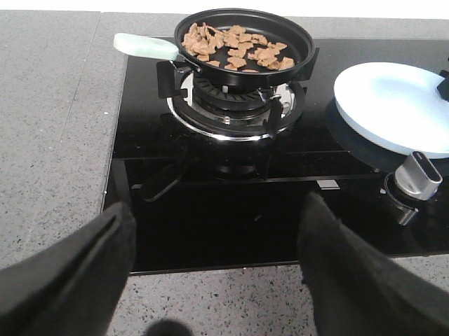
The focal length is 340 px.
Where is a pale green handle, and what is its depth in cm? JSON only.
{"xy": [131, 45], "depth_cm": 31.5}
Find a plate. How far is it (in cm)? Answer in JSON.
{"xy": [390, 101], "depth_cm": 47.3}
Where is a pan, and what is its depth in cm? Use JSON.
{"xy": [276, 28], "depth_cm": 45.5}
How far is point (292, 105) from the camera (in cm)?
45.4
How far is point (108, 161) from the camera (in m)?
0.38
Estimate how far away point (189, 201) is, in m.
0.34
